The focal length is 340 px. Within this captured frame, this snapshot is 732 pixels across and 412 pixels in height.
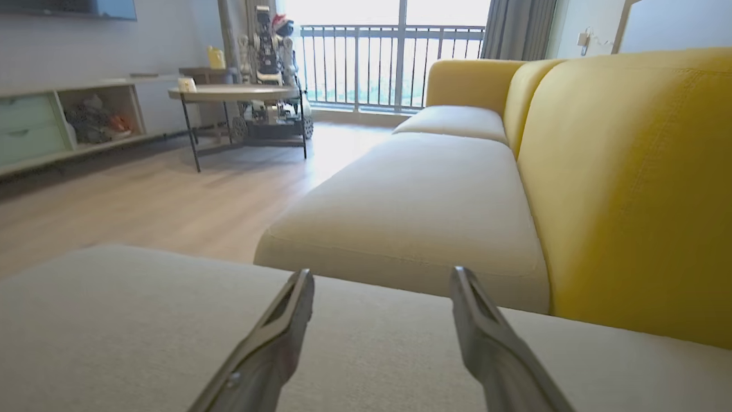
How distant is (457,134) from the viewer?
155.7 centimetres

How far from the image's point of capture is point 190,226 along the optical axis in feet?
4.724

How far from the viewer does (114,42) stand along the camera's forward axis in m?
2.380

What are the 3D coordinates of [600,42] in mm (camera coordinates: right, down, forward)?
(1052, -733, 1511)

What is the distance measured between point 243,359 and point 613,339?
0.444 meters

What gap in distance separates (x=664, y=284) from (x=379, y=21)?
3.480 metres

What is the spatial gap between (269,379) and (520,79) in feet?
6.563

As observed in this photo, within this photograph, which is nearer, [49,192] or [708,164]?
[708,164]

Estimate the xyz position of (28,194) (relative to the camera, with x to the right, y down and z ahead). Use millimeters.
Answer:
(-1758, -63, 1783)

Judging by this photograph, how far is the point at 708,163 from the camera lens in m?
0.368

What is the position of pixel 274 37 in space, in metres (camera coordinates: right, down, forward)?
(-0.684, -1.266, 2.649)

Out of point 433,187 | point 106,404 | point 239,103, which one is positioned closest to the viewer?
point 106,404

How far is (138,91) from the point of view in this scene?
7.295 feet

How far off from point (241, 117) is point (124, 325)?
2.618 m

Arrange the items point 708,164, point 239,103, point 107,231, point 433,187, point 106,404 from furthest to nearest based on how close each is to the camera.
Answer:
point 239,103 → point 107,231 → point 433,187 → point 708,164 → point 106,404

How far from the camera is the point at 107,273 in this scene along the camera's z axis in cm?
48.4

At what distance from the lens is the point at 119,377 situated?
0.307 metres

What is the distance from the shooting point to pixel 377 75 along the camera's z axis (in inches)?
138.60

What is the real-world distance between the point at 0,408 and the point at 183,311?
0.165m

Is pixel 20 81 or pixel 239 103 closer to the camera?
pixel 20 81

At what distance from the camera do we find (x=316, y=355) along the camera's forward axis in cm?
33.0

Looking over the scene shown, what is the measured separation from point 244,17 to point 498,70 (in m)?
2.466

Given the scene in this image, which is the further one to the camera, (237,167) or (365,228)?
(237,167)
